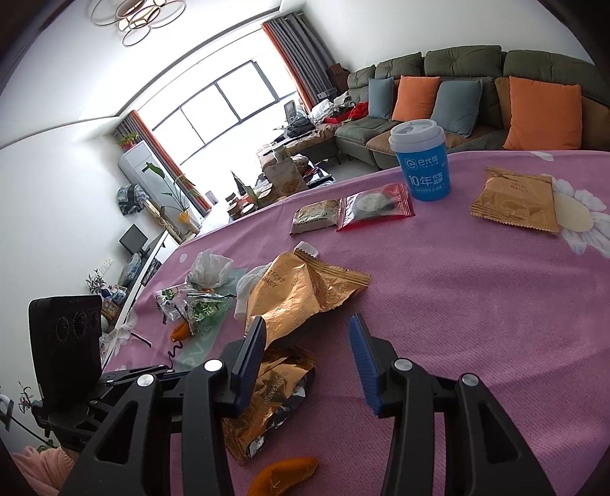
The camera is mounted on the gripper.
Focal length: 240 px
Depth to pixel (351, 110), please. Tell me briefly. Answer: In this image, the depth of pixel (351, 110) is roughly 216.0 centimeters.
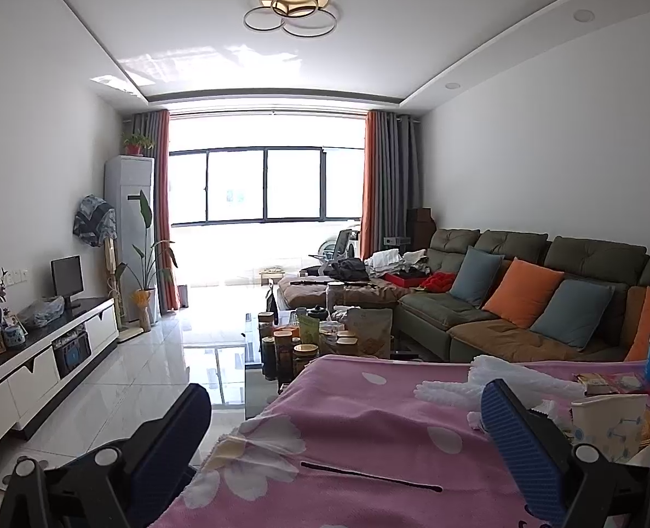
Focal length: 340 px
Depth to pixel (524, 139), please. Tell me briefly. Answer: In this image, the depth of pixel (524, 139) is roughly 220.3 centimeters.
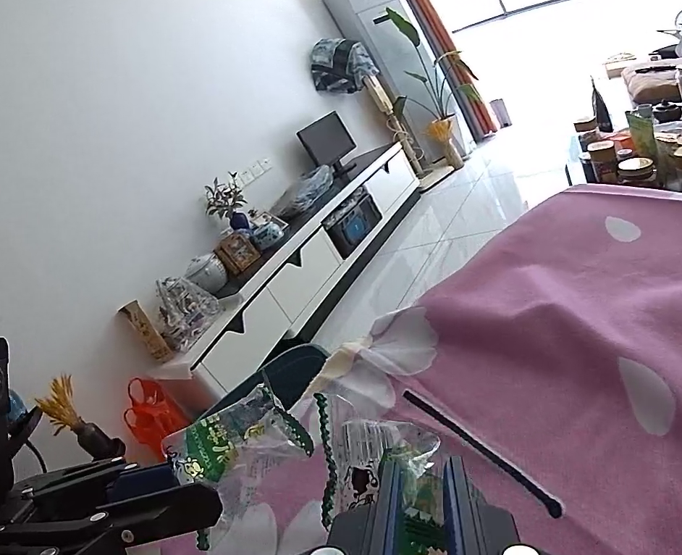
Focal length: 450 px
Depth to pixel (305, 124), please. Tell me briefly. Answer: In this image, the depth of pixel (305, 124) is roughly 286.8 centimeters.
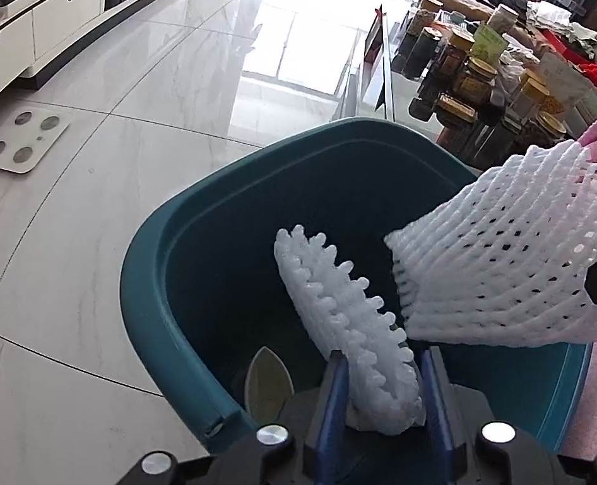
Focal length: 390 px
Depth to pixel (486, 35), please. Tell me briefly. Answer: In this image, the depth of pixel (486, 35) is roughly 92.1 centimeters.
